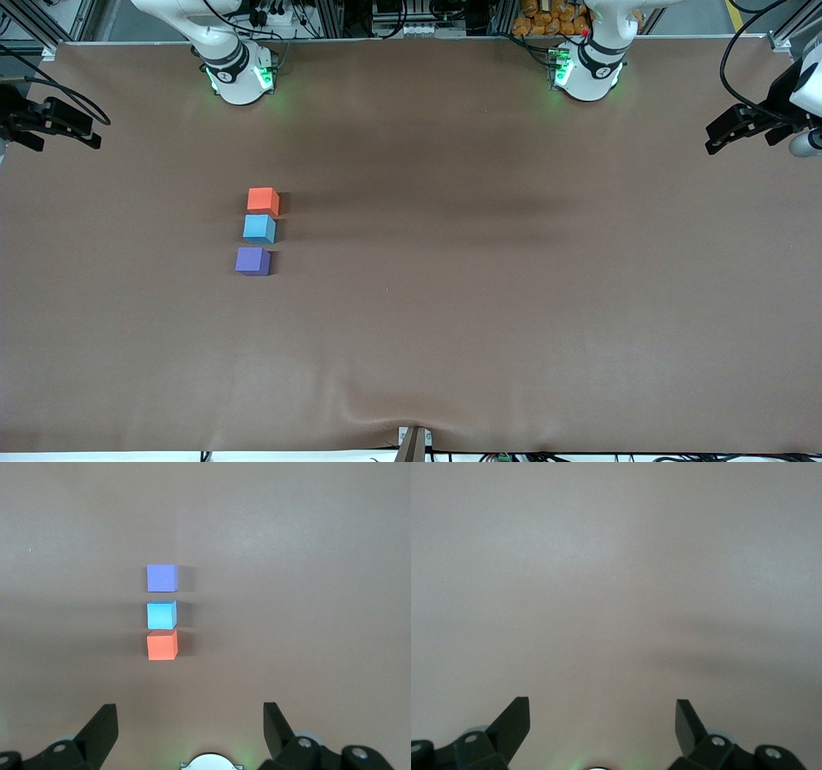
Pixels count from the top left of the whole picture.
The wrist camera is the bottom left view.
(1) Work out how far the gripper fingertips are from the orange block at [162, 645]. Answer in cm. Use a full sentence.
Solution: The orange block at [162, 645] is located 44.0 cm from the end effector's fingertips.
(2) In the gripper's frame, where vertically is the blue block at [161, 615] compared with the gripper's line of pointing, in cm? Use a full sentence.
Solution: Relative to where the jaws point in the wrist view, the blue block at [161, 615] is 1.6 cm up.
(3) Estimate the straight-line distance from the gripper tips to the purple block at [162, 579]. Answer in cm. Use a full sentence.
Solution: The Euclidean distance from the gripper fingertips to the purple block at [162, 579] is 42.9 cm.
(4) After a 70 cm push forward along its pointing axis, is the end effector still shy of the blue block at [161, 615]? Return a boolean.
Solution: false
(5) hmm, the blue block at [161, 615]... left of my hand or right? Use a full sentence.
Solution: From the hand's current position, the blue block at [161, 615] is to the left.
